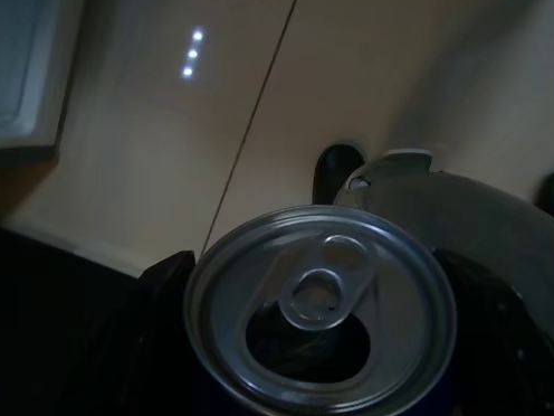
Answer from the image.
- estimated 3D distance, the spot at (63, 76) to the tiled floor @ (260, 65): 264 millimeters.
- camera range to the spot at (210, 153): 651 millimeters.
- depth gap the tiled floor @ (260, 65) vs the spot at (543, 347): 555 millimeters.
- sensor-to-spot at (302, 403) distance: 69 millimeters.
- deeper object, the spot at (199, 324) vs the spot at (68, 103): The spot at (68, 103).
